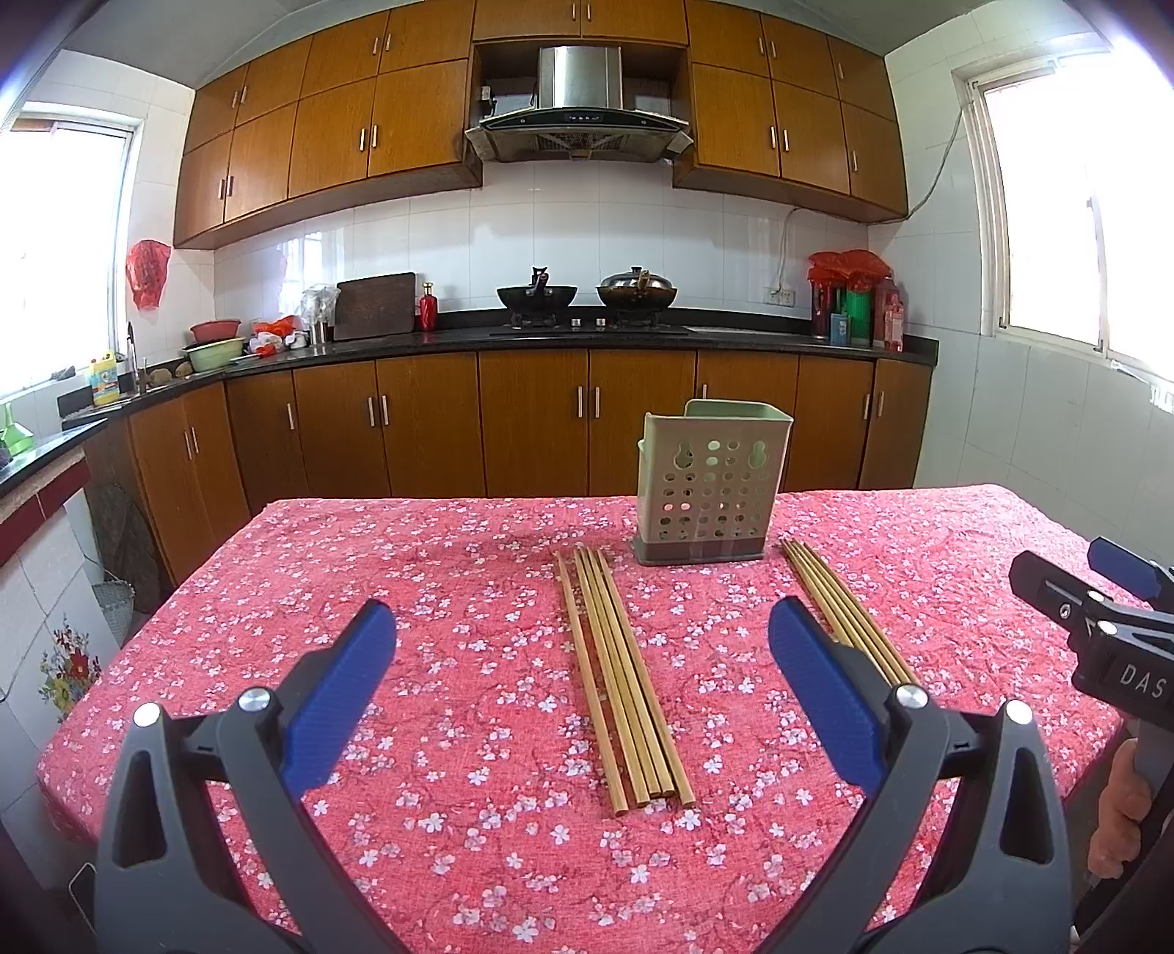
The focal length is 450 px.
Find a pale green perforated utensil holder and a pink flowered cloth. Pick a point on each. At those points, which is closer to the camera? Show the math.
Pale green perforated utensil holder: pixel (711, 465), depth ~ 37.9 cm
Pink flowered cloth: pixel (467, 813), depth ~ 17.7 cm
Comparison: 17.7 < 37.9
Closer to the camera: pink flowered cloth
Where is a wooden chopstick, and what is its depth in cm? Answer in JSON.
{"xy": [572, 610], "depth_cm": 34.3}
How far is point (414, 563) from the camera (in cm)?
40.2
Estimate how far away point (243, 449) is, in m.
1.532
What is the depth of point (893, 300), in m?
1.558
